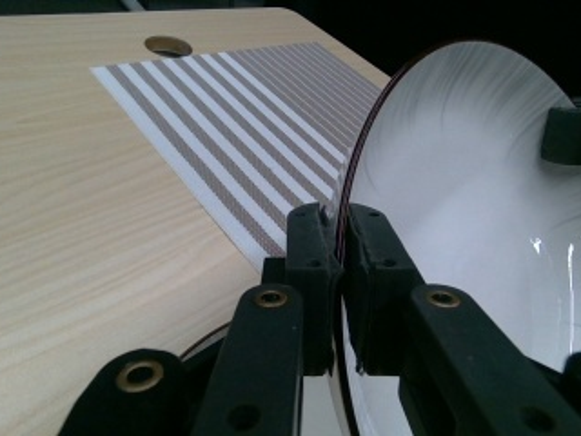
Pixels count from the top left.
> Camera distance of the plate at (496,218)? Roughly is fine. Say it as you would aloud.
Seven inches
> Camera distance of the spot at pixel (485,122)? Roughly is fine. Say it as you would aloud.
Six inches
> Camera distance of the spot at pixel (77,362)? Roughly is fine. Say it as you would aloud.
Eight inches
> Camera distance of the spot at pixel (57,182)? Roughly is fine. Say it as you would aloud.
Ten inches
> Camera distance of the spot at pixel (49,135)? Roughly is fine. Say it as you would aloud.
Eleven inches
